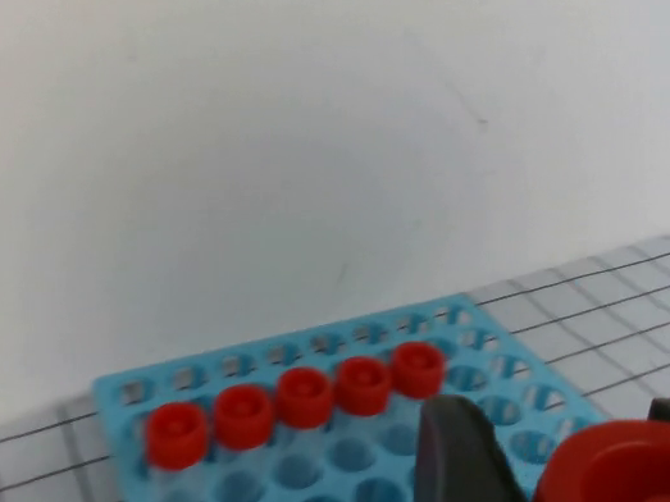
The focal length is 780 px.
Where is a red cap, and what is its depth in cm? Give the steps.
Location: (304, 398)
Edges: (304, 368), (304, 428)
Size in the image = 428 - 368 = 60 px
True size ≈ 3.0 cm
Depth = focal length * true size / size in the image = 780 * 3.0 / 60 = 39.0 cm
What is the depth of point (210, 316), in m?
0.570
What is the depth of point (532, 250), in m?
0.677
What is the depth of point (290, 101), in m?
0.515
